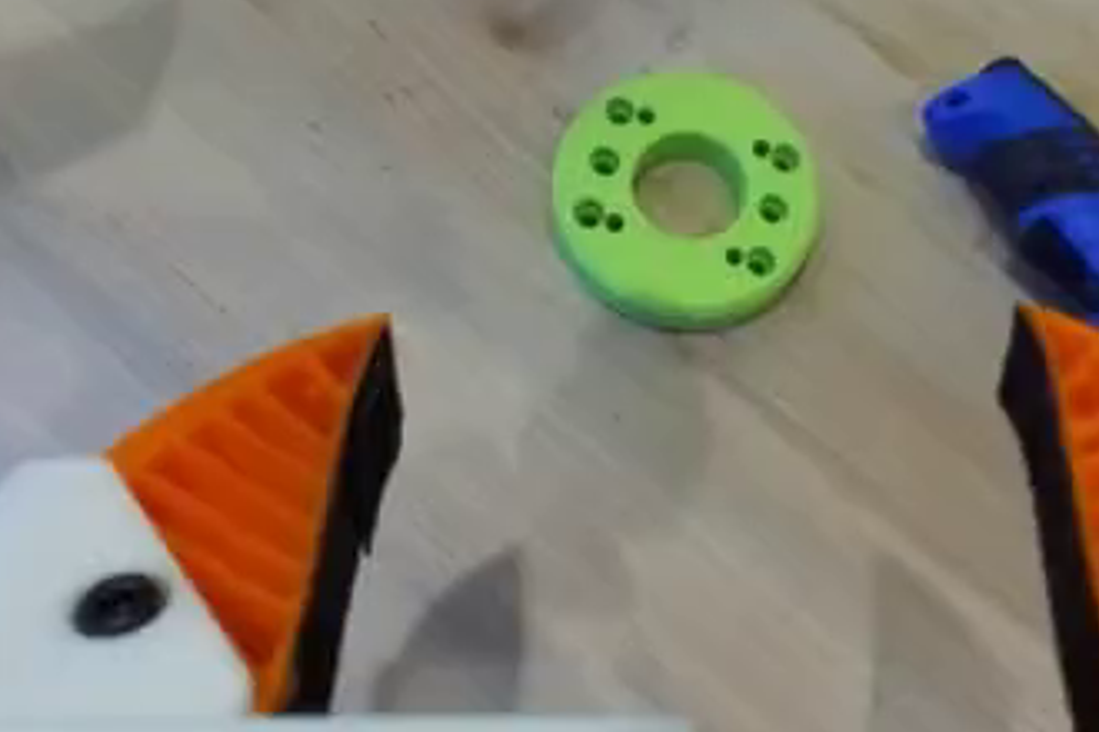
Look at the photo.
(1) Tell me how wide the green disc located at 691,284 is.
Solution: 8.6 cm
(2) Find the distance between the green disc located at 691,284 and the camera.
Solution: 38.7 cm
